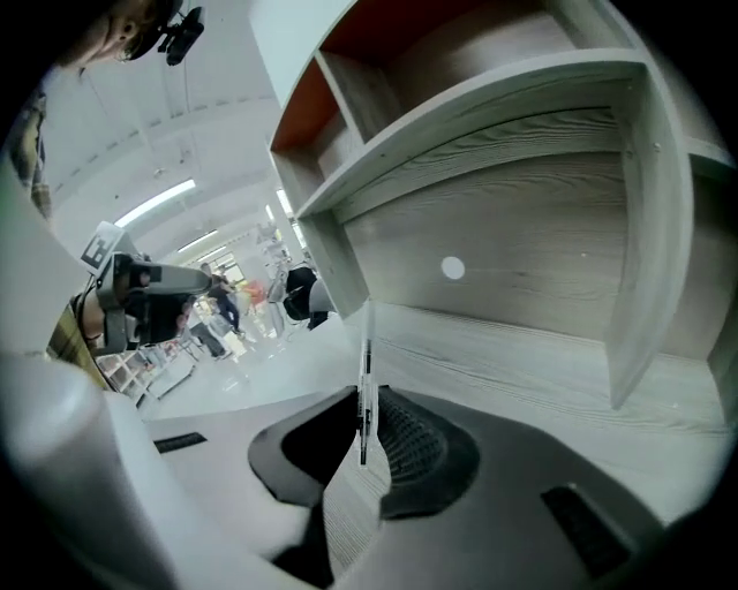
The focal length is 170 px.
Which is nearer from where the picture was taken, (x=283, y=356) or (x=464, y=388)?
(x=464, y=388)

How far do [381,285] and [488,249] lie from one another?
1.080ft

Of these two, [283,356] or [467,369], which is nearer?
[467,369]

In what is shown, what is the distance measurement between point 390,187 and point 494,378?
1.273 feet

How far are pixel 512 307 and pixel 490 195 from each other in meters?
0.202

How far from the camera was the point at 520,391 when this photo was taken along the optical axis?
6.93 inches

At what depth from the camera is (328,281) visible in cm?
50.4

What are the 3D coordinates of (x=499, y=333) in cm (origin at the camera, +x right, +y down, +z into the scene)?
(24.3, 6.8, 28.0)

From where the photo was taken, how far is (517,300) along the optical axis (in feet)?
0.856

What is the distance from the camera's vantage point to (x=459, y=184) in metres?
0.238

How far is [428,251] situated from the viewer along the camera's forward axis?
0.360m

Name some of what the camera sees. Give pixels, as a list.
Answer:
- pen [366,375]

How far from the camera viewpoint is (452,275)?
346mm

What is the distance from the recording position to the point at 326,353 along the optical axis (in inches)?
16.41

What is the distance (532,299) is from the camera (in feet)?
0.779

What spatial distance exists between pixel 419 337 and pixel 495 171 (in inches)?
12.93

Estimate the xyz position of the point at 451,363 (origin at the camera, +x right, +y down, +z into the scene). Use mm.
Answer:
(137, 112, 270)

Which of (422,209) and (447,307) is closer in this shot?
(422,209)
